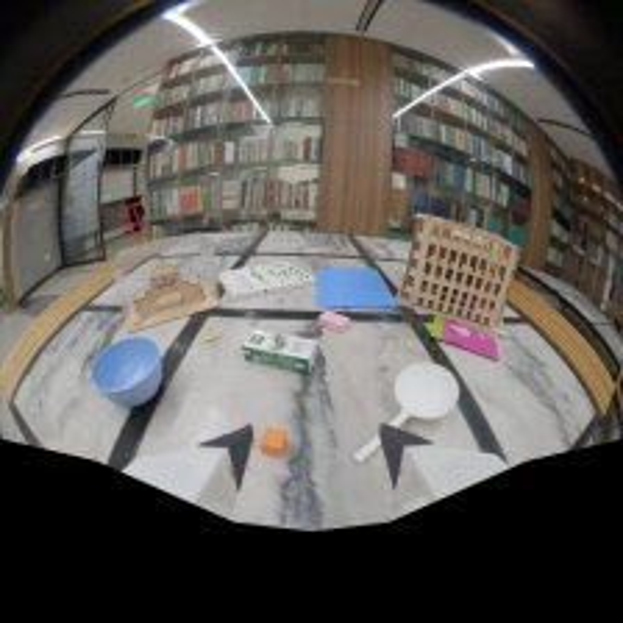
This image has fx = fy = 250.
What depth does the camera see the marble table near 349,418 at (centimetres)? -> 34.9 cm from the camera.
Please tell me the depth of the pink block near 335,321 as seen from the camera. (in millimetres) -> 570 mm from the camera.
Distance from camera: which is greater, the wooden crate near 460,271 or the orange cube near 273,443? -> That's the wooden crate.
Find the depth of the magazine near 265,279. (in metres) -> I'd estimate 0.780 m.
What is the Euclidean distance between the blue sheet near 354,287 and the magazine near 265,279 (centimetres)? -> It's about 29.1 cm.
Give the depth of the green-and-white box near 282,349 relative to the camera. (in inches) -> Estimated at 17.1 in.
